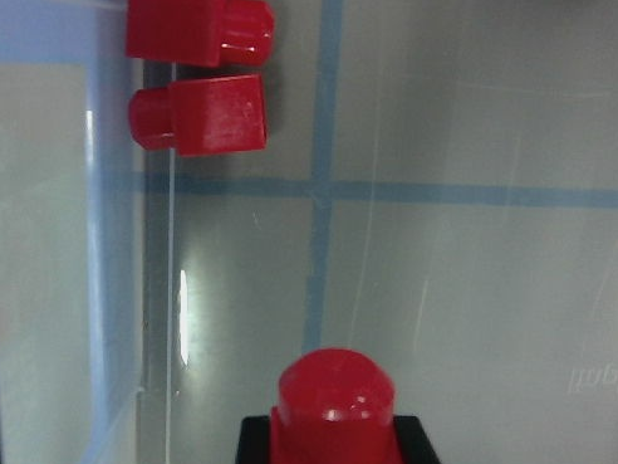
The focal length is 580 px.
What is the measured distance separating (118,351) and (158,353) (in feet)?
0.091

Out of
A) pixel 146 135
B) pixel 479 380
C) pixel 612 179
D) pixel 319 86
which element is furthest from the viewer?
pixel 479 380

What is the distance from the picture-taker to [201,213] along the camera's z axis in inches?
11.33

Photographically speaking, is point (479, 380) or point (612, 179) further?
point (479, 380)

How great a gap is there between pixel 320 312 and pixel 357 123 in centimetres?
9.9

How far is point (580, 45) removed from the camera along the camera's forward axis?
0.281m

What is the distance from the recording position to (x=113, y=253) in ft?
0.859

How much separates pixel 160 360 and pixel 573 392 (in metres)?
0.232

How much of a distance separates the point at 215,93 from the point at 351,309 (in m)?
0.136

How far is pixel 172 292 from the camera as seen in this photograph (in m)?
0.298

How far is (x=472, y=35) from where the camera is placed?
0.275m

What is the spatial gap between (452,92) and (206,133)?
0.398ft

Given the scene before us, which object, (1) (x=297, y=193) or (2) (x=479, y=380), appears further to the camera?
(2) (x=479, y=380)

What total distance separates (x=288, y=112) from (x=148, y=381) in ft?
0.529

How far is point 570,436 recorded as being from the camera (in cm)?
34.3

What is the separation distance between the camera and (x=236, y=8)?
9.15 inches

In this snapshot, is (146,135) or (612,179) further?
(612,179)

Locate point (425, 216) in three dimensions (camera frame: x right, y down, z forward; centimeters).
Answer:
(5.9, -0.8, 29.8)

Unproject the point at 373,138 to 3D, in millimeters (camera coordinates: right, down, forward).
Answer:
(31, -45, 285)

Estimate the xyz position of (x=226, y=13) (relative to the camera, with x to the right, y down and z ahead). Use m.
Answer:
(-0.033, -0.086, 0.231)

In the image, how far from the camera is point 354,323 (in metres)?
0.311

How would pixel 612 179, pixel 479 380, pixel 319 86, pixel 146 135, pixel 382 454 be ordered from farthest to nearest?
1. pixel 479 380
2. pixel 612 179
3. pixel 319 86
4. pixel 146 135
5. pixel 382 454

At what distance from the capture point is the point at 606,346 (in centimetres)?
32.8
